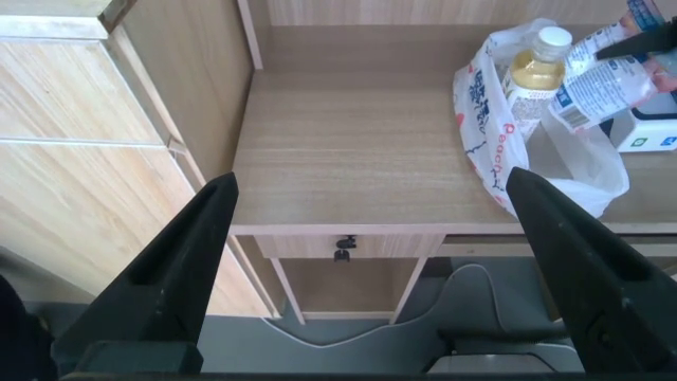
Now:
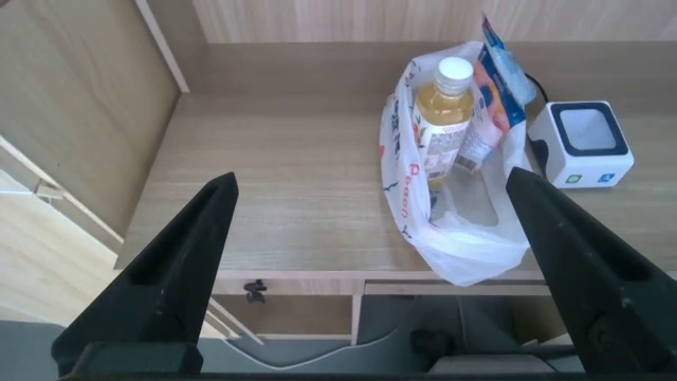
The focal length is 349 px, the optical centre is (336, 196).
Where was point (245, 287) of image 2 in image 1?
[338, 244]
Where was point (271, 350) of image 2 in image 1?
[311, 330]
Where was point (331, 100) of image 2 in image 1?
[398, 76]
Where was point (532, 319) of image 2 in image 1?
hidden
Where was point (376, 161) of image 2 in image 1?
[452, 129]
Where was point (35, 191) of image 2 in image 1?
[168, 145]
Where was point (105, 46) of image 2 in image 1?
[210, 17]
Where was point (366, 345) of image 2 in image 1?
[403, 324]
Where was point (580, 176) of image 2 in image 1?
[645, 139]
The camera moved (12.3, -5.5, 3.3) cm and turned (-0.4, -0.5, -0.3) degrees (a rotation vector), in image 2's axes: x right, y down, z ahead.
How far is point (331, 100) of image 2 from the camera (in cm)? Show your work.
Same point in image 1: (398, 76)
Lens distortion: small
Corrected for the turn = (398, 76) rotated by (0.4, 0.5, 0.3) degrees = (402, 73)
Parallax in x = 402 − 331 = 71 px
Pixels from centre = 402 − 336 = 66 px
Depth = (focal length × move right − pixels from centre × move ahead) / parallax = (349 × 12.3 − 66 × 3.3) / 71 = (4292.7 − 217.8) / 71 = 4074.9 / 71 = 57.4 cm
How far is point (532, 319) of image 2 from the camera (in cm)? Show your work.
Same point in image 1: hidden, so can't triangulate
Estimated depth ≈ 92.3 cm
